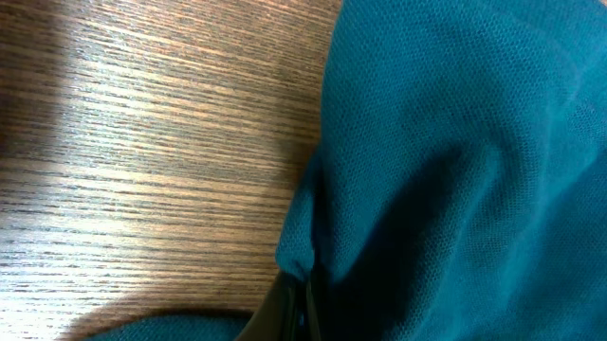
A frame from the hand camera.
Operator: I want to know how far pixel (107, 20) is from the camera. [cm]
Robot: Looks like 7.1 cm.
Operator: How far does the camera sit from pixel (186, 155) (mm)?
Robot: 83 mm from the camera.
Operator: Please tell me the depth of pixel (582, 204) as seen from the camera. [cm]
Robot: Somewhere near 11.7 cm.
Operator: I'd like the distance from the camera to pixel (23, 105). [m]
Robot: Depth: 0.071 m.
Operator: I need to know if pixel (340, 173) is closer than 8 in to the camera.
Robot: Yes
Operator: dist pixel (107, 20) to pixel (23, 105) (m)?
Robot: 0.028 m
